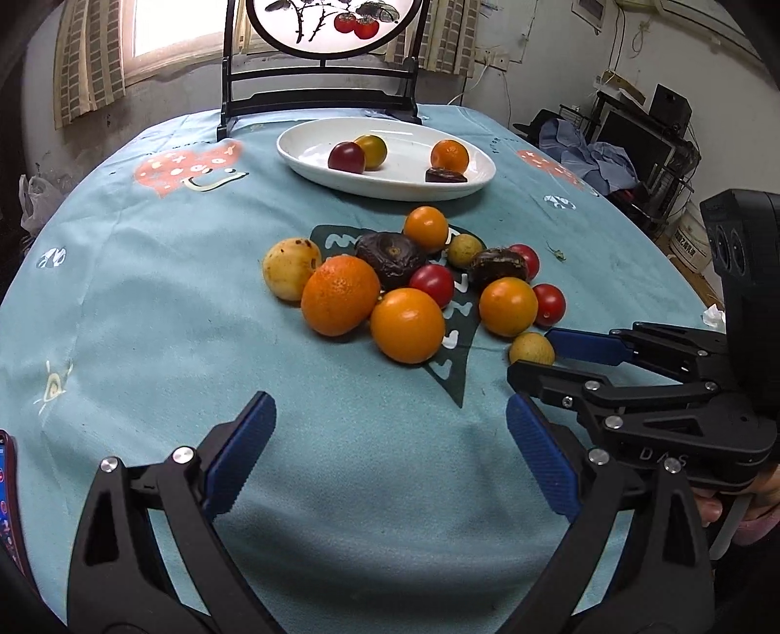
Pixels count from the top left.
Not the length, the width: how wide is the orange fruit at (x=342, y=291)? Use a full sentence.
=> The physical width of the orange fruit at (x=342, y=291) comes out to 4 cm.
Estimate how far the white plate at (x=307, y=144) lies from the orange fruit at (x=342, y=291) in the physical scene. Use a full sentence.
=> The distance separating the orange fruit at (x=342, y=291) and the white plate at (x=307, y=144) is roughly 28 cm.
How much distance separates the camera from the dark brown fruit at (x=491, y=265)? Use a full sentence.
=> The dark brown fruit at (x=491, y=265) has a depth from the camera of 18 cm.
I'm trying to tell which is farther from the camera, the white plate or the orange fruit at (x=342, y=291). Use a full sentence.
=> In terms of distance to the camera, between the white plate and the orange fruit at (x=342, y=291) the larger belongs to the white plate.
